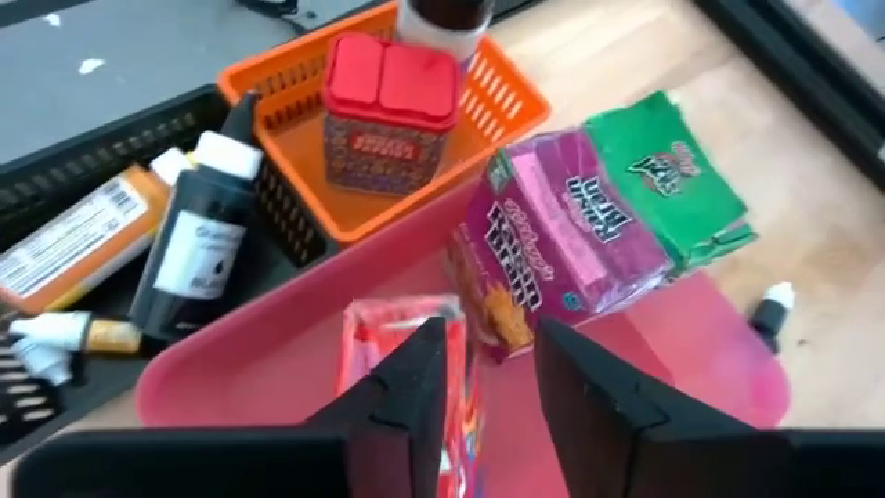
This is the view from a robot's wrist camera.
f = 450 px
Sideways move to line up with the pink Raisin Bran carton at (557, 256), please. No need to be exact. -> 30 millimeters right.
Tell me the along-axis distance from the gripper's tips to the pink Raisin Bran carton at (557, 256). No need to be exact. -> Around 56 millimeters.
